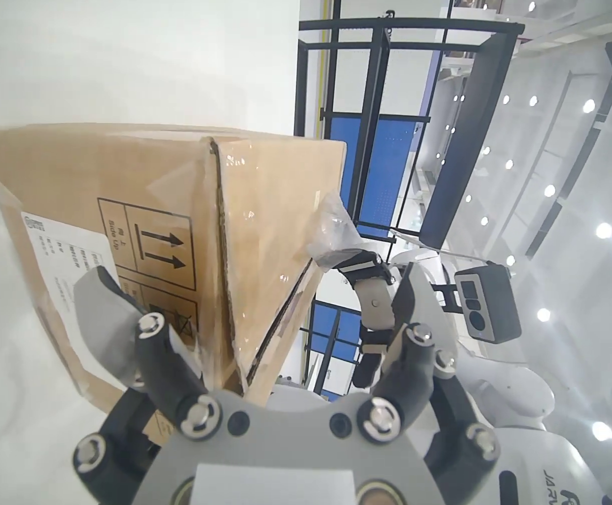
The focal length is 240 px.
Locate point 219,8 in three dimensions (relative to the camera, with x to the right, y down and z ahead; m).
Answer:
(-0.098, -0.282, 0.255)

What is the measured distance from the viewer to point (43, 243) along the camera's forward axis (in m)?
0.12

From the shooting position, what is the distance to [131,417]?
0.07m

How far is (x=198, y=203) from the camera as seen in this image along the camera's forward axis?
0.261ft

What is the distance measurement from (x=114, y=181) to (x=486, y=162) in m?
6.58

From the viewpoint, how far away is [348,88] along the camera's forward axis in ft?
8.18

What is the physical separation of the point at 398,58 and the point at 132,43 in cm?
287.3

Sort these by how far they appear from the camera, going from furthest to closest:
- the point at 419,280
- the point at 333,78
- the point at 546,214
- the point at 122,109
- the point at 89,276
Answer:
the point at 546,214, the point at 333,78, the point at 122,109, the point at 419,280, the point at 89,276

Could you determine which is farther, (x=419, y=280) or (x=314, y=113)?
(x=314, y=113)

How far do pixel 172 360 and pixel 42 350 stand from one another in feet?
0.65

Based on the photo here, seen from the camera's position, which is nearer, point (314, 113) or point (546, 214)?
point (314, 113)

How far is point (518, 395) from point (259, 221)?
2.059ft

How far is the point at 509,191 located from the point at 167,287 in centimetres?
595.8

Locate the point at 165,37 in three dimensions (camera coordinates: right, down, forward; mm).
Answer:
(-129, -199, 202)

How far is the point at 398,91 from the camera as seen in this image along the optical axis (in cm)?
241.2

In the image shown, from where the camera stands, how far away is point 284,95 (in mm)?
469

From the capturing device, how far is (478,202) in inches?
205.98

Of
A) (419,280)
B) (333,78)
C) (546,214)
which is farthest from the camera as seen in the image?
(546,214)

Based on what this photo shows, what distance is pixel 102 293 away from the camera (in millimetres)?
80

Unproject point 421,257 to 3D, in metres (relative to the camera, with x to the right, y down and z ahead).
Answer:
(0.165, 0.008, 0.350)

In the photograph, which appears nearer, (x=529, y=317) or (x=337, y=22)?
(x=337, y=22)

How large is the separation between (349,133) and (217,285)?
2.96 m

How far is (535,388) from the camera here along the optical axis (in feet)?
1.49
